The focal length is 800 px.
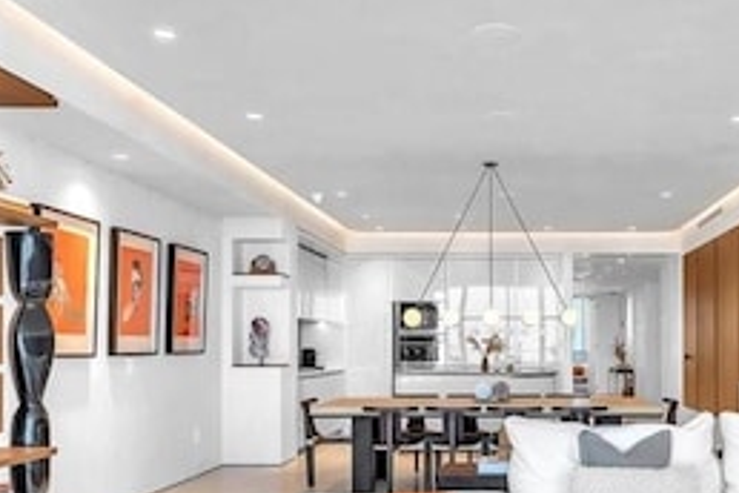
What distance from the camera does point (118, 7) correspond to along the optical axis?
402cm

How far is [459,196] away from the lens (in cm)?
805

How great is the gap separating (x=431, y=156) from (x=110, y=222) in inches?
96.6

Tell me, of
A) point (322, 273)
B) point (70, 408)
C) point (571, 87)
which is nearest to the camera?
point (571, 87)

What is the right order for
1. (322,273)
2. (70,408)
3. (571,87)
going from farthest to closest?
(322,273) → (70,408) → (571,87)

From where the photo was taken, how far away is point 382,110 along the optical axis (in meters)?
5.36

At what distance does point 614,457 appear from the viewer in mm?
3416

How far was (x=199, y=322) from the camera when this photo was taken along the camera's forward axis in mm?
7947

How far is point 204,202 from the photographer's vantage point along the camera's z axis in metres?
7.71

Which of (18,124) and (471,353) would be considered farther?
(471,353)

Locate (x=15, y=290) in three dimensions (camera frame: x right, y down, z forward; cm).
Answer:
(-183, 28, 473)

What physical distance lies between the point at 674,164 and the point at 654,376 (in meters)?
6.63

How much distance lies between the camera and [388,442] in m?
6.56

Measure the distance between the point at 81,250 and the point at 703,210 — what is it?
241 inches

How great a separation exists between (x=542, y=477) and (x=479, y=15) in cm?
215

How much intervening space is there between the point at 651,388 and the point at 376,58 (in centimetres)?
974

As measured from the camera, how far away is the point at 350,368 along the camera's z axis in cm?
1108

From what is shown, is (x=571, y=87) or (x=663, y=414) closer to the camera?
(x=571, y=87)

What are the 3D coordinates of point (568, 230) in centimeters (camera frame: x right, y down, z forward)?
(257, -19, 1001)

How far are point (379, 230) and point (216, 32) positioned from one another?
6.42 metres

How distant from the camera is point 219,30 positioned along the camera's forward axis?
421cm

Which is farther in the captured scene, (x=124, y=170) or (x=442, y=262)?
(x=442, y=262)

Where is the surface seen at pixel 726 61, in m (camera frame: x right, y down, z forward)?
(1.92, -0.99, 4.17)
